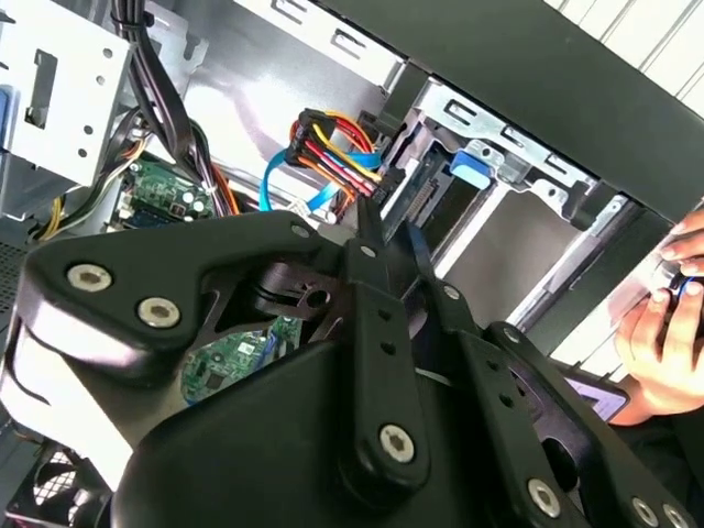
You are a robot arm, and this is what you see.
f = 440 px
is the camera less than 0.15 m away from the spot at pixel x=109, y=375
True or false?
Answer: True.
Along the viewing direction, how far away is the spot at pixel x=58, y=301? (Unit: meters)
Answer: 0.064 m.
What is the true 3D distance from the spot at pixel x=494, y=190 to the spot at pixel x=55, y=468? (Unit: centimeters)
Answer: 38.4 cm.
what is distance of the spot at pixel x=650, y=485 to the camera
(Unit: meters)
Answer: 0.087 m.
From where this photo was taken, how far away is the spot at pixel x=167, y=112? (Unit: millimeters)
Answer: 200 mm.
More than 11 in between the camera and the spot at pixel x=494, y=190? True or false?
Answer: False.
